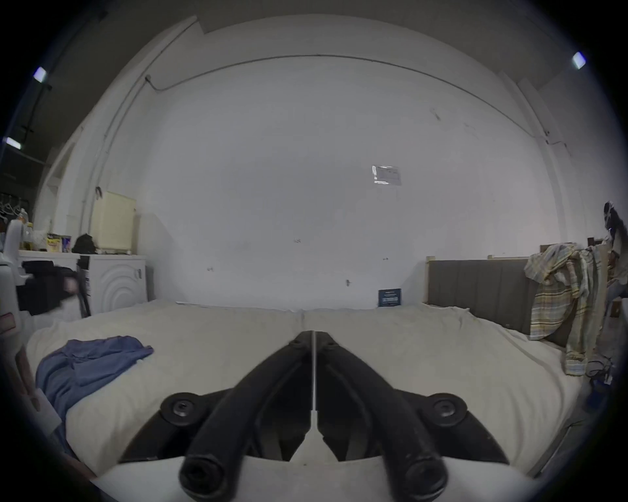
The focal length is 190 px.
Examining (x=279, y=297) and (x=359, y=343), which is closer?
(x=359, y=343)

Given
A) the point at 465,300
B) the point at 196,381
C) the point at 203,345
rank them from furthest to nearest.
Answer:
the point at 465,300, the point at 203,345, the point at 196,381

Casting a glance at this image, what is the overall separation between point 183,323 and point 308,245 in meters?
0.885

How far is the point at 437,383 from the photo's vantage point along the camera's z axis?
32.7 cm

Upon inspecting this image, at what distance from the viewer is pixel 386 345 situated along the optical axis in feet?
1.947

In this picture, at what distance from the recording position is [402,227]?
1250mm

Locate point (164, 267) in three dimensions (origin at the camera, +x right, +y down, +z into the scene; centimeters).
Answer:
(-124.3, 13.2, 121.8)

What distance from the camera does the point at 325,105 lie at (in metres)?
1.307

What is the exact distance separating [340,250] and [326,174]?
0.558m

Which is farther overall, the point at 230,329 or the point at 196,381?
the point at 230,329

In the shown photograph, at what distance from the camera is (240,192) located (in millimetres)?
1255

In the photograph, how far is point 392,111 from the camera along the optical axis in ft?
4.258

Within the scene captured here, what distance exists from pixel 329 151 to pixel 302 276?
37.38 inches

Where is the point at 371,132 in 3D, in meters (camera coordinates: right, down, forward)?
(0.472, -0.985, 1.287)

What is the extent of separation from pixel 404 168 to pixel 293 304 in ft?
4.360

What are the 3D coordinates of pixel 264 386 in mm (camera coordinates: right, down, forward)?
(-19, 51, 57)

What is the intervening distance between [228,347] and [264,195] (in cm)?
101.8

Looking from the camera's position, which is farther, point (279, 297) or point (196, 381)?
point (279, 297)

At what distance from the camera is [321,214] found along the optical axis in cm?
125.1

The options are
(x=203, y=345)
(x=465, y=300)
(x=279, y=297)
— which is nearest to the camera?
(x=203, y=345)

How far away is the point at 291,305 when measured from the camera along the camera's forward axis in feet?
3.975

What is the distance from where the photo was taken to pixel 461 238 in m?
1.249

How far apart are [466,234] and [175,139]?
2870mm
